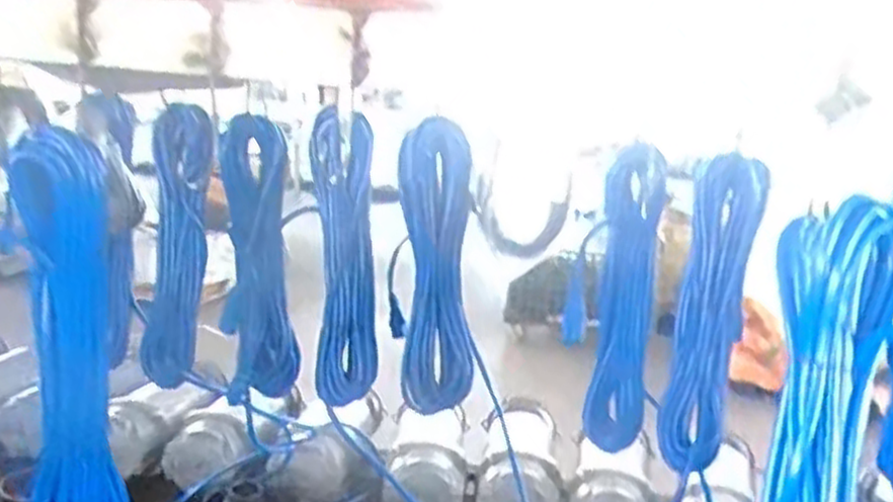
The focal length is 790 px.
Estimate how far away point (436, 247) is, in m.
0.928
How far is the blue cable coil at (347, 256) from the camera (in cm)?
96.4
